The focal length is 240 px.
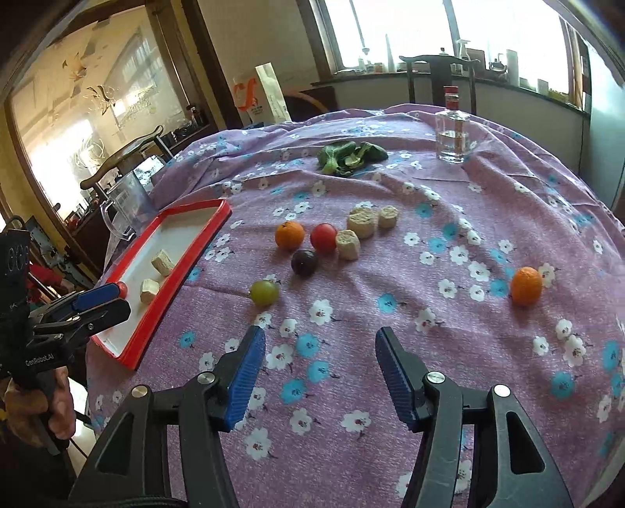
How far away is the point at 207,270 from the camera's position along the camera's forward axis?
11.88 inches

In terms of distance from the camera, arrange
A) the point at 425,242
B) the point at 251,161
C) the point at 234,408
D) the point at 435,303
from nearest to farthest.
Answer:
the point at 234,408 → the point at 435,303 → the point at 425,242 → the point at 251,161

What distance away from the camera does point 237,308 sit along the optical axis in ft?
0.82

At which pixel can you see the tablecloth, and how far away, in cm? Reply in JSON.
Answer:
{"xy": [449, 312], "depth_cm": 18.6}

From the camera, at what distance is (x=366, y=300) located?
0.707 ft

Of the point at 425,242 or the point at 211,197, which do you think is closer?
the point at 425,242

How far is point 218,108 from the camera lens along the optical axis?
1477 millimetres

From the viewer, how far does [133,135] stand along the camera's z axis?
3.218ft

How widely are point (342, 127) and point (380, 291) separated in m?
0.56

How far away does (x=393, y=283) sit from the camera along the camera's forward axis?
0.718 feet

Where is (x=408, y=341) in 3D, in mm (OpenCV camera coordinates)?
(74, 60, 181)

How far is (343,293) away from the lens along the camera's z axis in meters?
0.23

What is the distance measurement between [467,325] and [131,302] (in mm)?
458

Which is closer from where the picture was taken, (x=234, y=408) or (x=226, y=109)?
(x=234, y=408)

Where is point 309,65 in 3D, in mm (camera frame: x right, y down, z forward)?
(-60, -1420, 1226)

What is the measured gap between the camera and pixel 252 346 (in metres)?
0.10

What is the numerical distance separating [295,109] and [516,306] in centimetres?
185.9

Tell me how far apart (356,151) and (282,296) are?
0.31 meters

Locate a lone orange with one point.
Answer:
(526, 285)
